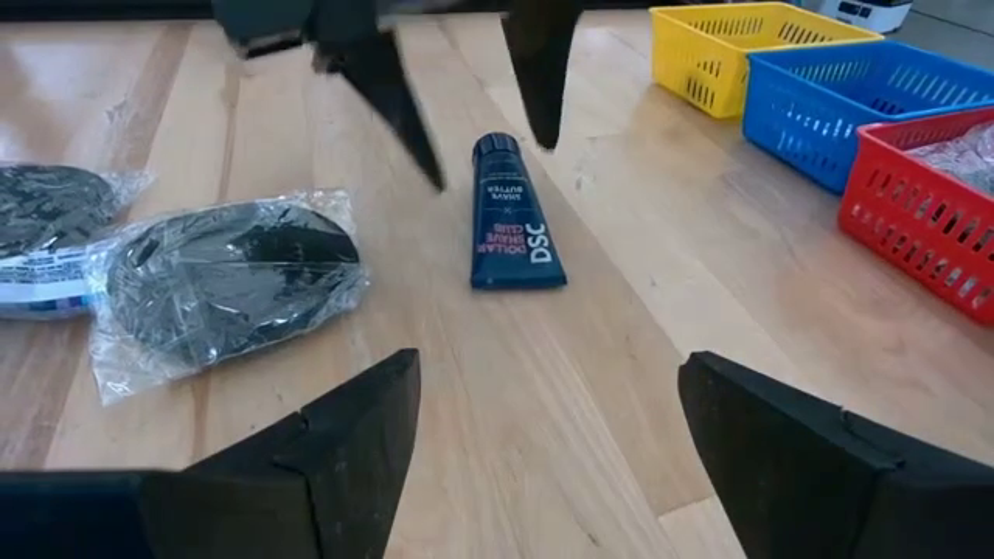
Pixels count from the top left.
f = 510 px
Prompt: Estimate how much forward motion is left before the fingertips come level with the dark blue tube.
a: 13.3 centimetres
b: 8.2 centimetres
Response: a

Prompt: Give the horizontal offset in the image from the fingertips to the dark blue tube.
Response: Left by 0.3 centimetres.

